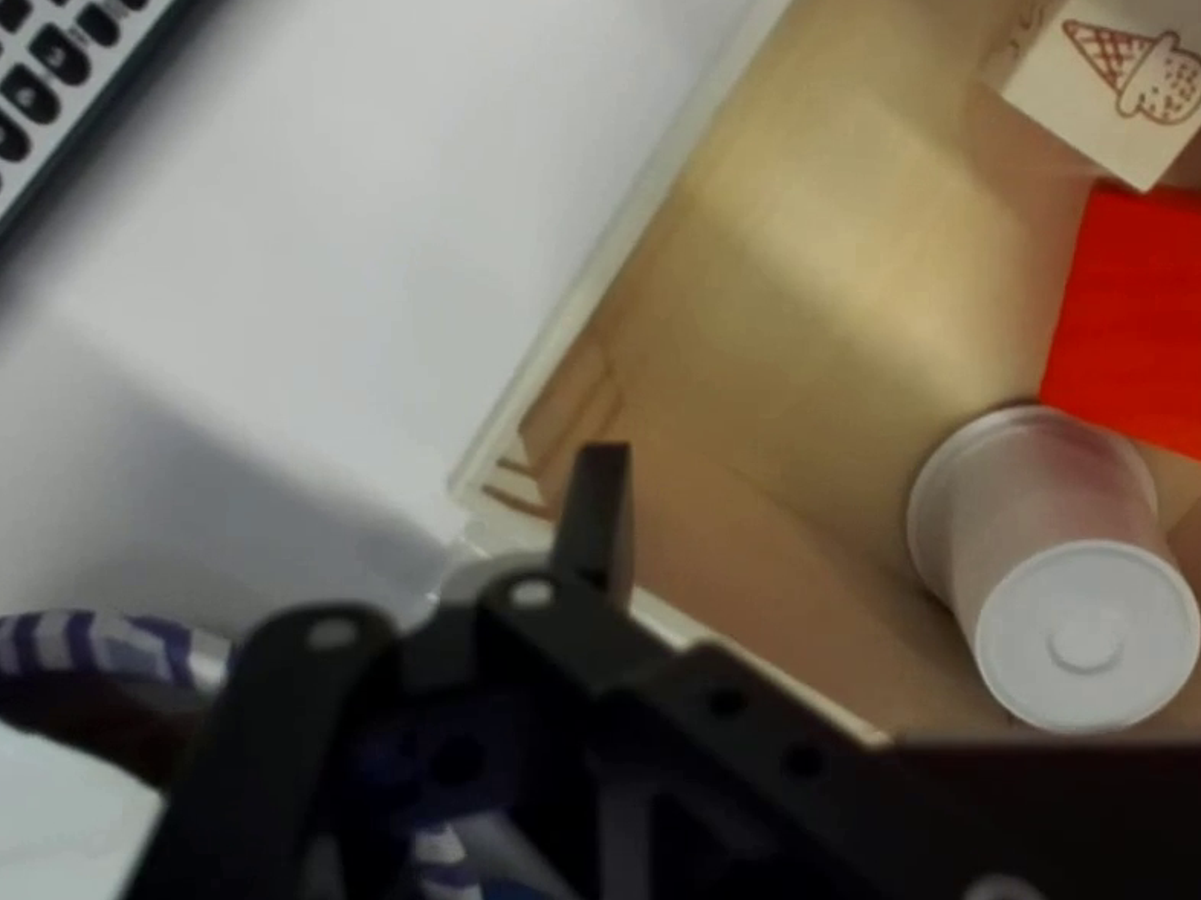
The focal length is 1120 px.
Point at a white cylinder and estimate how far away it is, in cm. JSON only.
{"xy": [1038, 546], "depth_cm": 18.8}
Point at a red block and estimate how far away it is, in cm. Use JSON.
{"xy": [1180, 251], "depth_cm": 19.8}
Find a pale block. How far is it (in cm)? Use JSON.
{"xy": [1126, 52], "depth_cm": 17.9}
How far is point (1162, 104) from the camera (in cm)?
18.1
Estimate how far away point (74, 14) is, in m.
0.201
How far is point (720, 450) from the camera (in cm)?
23.8
